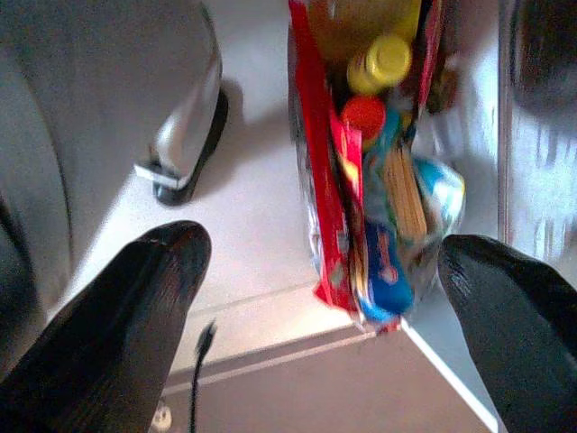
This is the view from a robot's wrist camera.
Q1. Find the distance between the spot at (253, 198) and the camera. In centimeters, please.
A1. Roughly 62.8 cm

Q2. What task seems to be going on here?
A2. The gripper seems to be reaching toward a red-edged bag full of packaged items, perhaps to pick it up or unpack it.

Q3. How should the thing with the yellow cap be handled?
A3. Hold it gently and keep it upright so that nothing spills if it is open.

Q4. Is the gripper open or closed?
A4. Open, with its fingers apart

Q5. What depth does the camera see pixel (291, 337) at in centimeters?
A5. Roughly 71.3 cm

Q6. Compute the norm of the vector from the spot at (253, 198) to pixel (544, 353). In centimeters, please.
A6. Roughly 57.6 cm

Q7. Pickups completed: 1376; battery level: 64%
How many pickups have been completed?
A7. 1376 pickups

Q8. distance from camera to pixel (263, 145) in centimeters?
A8. Roughly 60.3 cm

